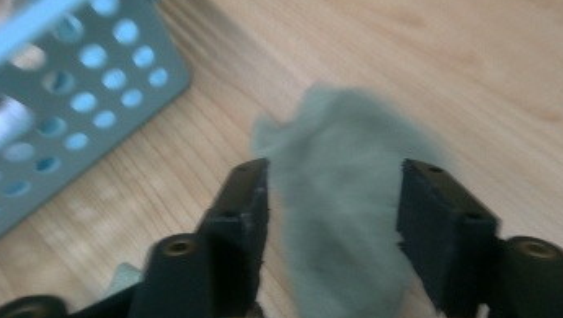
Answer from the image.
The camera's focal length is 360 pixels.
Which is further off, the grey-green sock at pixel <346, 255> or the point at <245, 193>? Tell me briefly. Probably the grey-green sock at pixel <346, 255>.
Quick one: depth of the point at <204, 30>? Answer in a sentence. It's roughly 204 millimetres from the lens.
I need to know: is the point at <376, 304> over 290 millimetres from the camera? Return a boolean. False
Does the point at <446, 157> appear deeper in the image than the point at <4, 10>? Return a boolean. False
